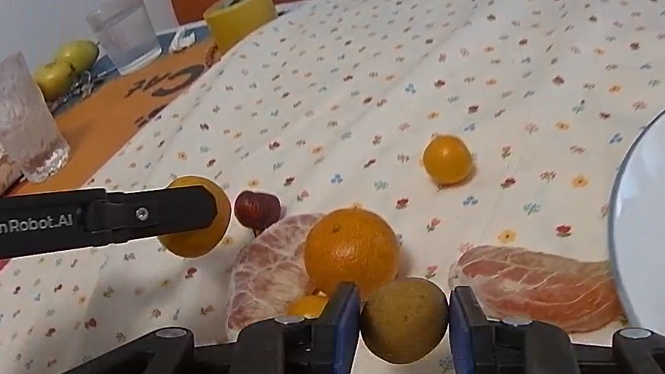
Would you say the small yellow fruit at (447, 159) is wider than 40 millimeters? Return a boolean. False
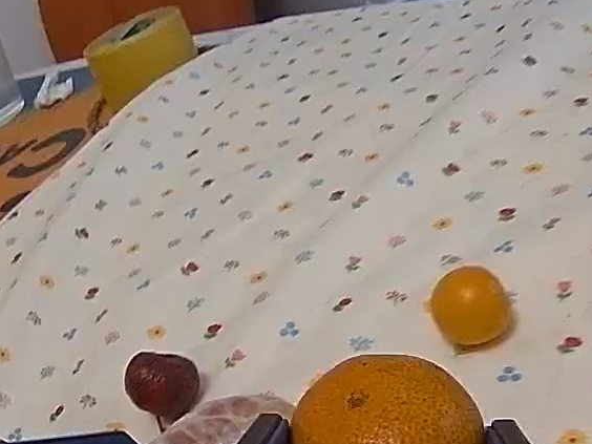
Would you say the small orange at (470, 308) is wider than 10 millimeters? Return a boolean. True
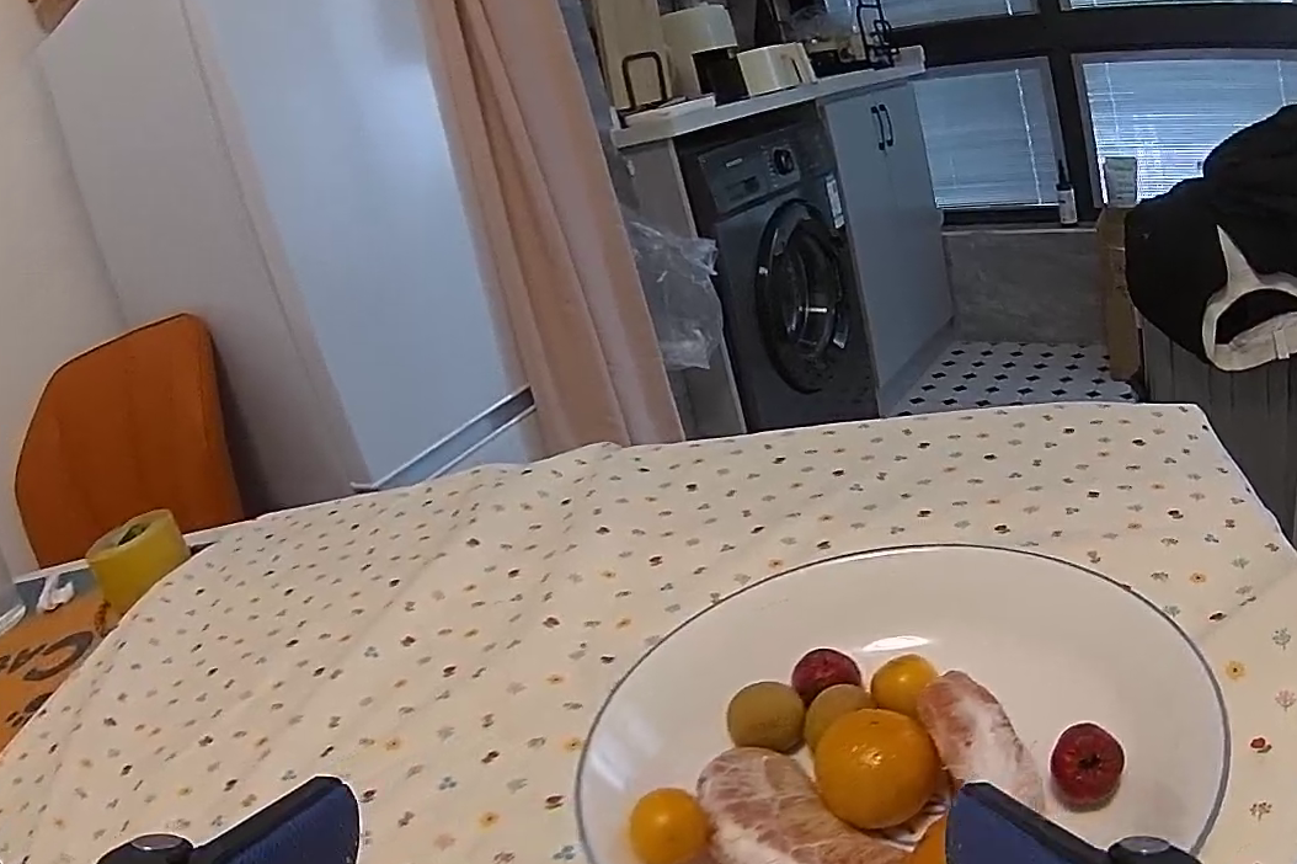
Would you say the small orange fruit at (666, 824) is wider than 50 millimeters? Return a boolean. False
